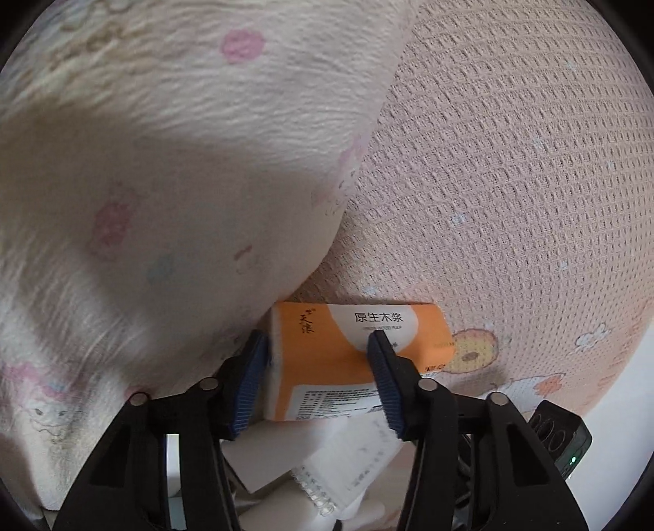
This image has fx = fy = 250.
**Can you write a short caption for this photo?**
A black gripper closes in on an orange packet lying beside patterned cloths.

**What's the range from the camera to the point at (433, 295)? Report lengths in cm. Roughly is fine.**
About 15 centimeters

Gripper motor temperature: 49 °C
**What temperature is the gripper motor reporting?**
The gripper motor is reporting 49 °C.

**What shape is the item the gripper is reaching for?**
It is roughly a rectangular block with soft edges.

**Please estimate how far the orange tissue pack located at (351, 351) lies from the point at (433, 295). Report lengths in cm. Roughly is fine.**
About 7 centimeters

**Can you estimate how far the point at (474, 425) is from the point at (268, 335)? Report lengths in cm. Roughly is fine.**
About 9 centimeters

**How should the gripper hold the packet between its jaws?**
Gently, without crushing it.

